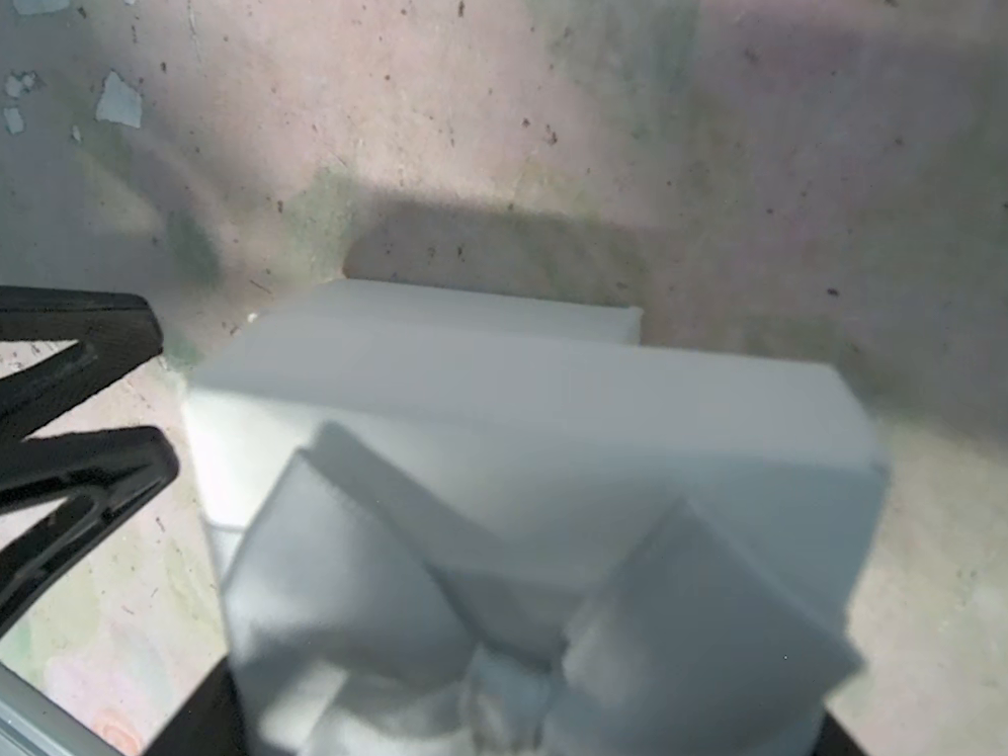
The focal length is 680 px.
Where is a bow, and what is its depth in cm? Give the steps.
Position in the image: (346, 625)
Opposite edges: (231, 647), (801, 719)
Apparent span = √((801 - 231)² + (719 - 647)²) = 575 px
Actual span ≈ 5.8 cm
Depth = focal length · actual span / apparent span = 680 · 5.8 / 575 = 6.9 cm
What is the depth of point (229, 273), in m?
0.18
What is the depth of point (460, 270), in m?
0.15
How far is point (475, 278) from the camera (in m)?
0.15
